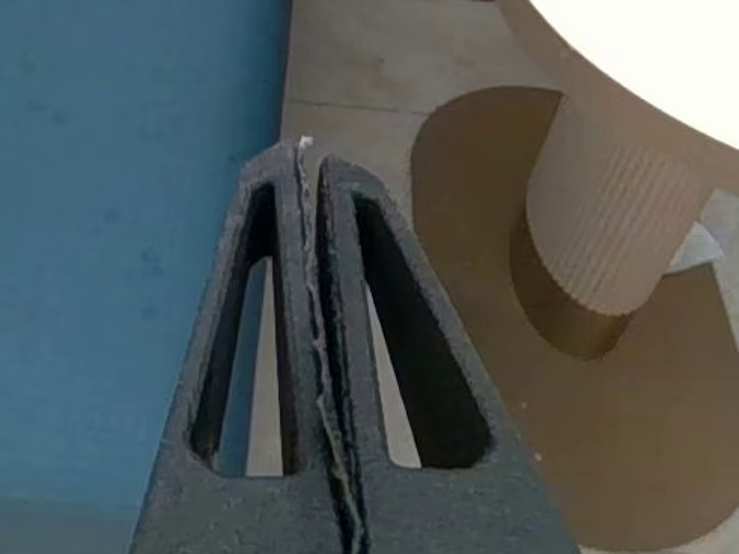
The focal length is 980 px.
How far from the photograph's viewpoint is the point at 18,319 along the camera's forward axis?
637mm

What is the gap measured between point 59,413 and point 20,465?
0.042 metres

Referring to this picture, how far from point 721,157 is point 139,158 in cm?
48.2

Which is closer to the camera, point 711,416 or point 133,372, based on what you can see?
point 133,372

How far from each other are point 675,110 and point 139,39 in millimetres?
577

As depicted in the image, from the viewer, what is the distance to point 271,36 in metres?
0.899

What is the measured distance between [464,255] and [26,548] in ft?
2.992

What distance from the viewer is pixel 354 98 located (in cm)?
165.1

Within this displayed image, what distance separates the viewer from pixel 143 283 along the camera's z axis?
0.674 meters

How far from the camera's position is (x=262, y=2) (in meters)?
0.920

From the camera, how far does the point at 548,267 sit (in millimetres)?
1285

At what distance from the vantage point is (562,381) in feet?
4.377

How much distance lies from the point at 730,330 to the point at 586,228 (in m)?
0.363

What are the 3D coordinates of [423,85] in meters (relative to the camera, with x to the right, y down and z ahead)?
(0.088, -0.327, 1.698)

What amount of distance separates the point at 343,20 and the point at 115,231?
117.3 cm

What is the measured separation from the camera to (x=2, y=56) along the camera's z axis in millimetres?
804

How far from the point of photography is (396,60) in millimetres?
1731

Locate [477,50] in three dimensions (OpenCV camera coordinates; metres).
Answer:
(0.186, -0.401, 1.779)

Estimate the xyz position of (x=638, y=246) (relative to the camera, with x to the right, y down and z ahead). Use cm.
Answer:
(29.7, -3.7, 117.4)
